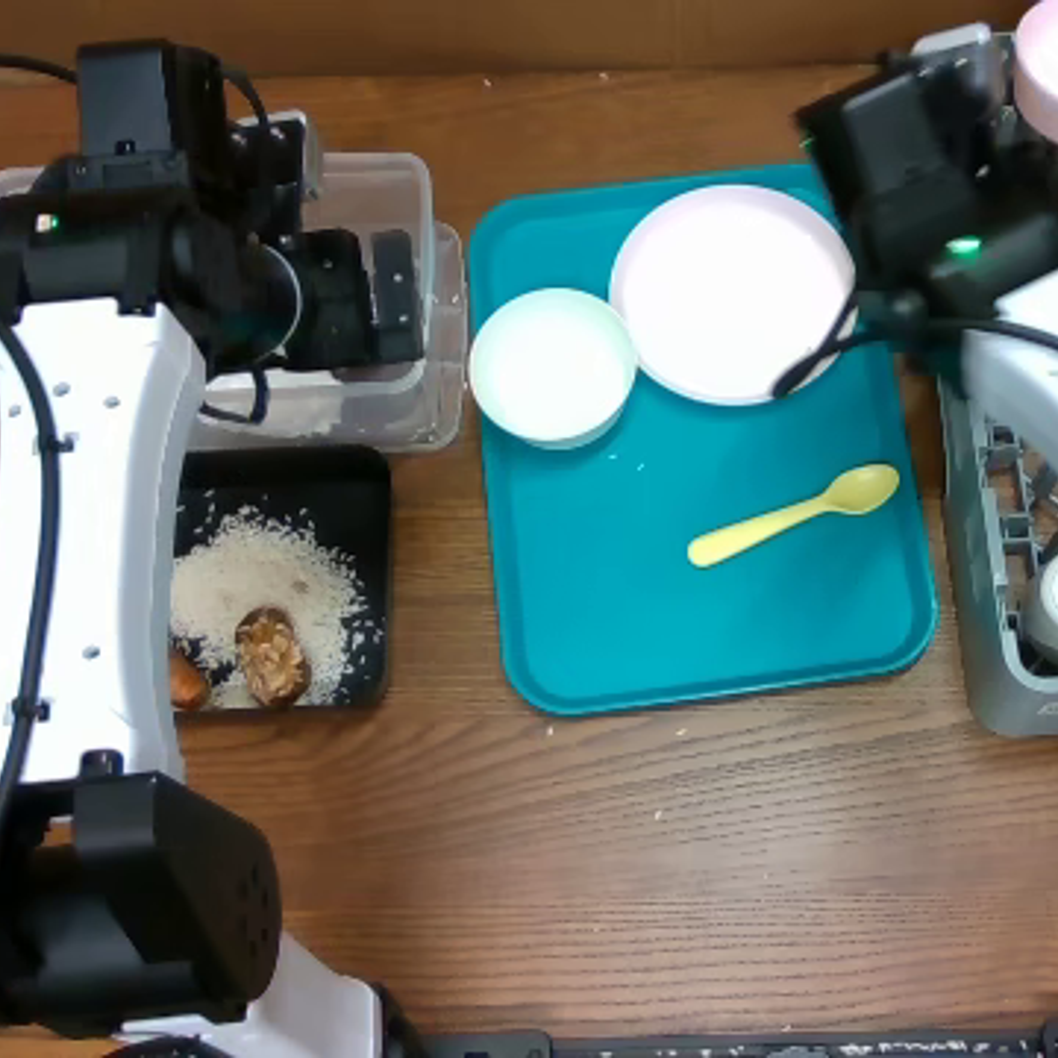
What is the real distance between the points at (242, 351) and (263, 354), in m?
0.021
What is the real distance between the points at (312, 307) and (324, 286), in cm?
1.3
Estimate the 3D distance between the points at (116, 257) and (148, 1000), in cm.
26.5
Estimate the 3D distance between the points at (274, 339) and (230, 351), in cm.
2.2
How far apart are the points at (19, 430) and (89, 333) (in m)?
0.042
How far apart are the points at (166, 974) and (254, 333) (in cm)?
29.8
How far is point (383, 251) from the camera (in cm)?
69.9
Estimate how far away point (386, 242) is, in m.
0.699
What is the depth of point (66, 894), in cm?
45.8
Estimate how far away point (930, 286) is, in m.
0.574
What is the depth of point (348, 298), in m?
0.675
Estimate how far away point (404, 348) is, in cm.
69.4
